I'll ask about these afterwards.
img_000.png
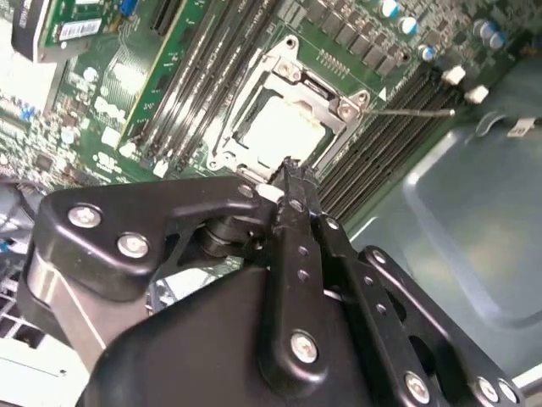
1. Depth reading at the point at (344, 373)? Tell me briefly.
I'd say 69 millimetres.
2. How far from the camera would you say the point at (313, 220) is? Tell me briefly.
I'd say 130 millimetres.
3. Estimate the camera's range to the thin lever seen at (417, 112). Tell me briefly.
It's 212 millimetres away.
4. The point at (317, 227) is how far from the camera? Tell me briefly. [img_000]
Around 131 millimetres.
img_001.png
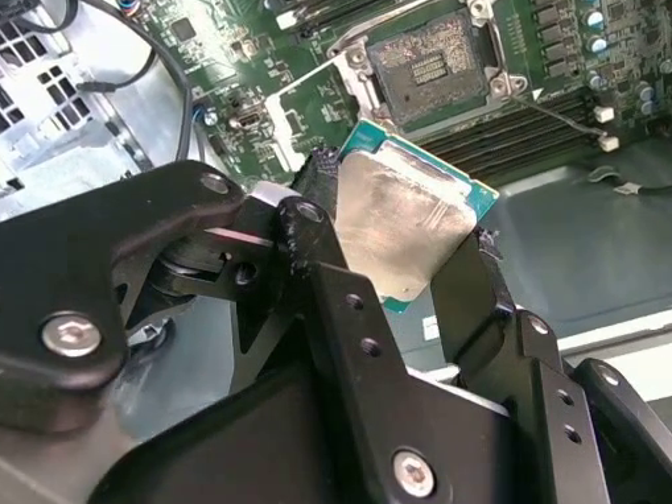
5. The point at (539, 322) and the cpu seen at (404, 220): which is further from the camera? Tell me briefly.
That would be the cpu seen at (404, 220).
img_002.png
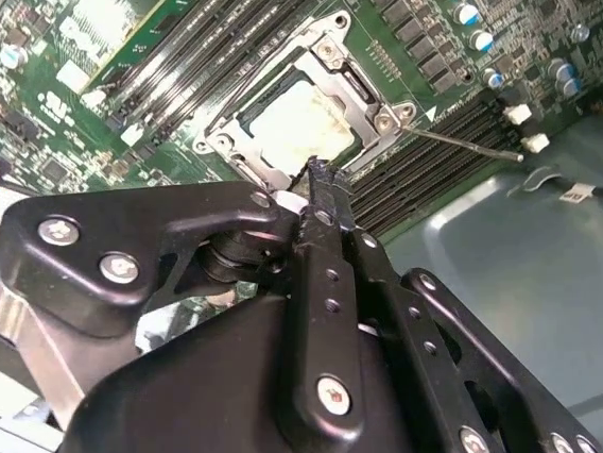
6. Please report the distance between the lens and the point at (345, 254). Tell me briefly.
Somewhere near 122 millimetres.
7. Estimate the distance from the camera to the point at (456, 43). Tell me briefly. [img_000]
Maybe 194 millimetres.
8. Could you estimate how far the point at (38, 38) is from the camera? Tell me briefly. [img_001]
The camera is 311 millimetres from the point at (38, 38).
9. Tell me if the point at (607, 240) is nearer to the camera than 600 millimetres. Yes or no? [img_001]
yes
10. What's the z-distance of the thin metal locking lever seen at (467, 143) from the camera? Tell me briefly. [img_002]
Its depth is about 218 millimetres.
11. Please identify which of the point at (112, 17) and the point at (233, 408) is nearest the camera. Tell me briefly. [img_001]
The point at (233, 408) sits closer.
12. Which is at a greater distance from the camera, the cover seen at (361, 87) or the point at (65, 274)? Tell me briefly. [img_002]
Probably the cover seen at (361, 87).
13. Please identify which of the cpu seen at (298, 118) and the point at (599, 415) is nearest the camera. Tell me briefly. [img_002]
Looks like the point at (599, 415).
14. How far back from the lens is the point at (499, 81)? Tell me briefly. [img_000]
I'd estimate 206 millimetres.
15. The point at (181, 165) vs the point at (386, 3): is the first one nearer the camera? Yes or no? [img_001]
yes
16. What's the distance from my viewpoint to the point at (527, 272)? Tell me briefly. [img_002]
190 millimetres, roughly.
